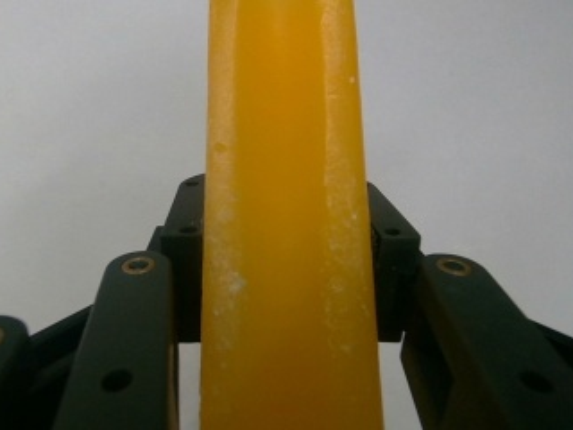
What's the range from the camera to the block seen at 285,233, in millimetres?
65 millimetres from the camera.
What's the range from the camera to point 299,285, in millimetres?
It's roughly 63 millimetres from the lens.
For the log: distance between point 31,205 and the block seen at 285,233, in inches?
Close to 6.8 inches.
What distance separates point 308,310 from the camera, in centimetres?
Close to 6.3 centimetres.
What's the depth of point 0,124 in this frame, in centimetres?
It's about 19.3 centimetres away.
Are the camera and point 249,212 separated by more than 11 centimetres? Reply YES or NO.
NO
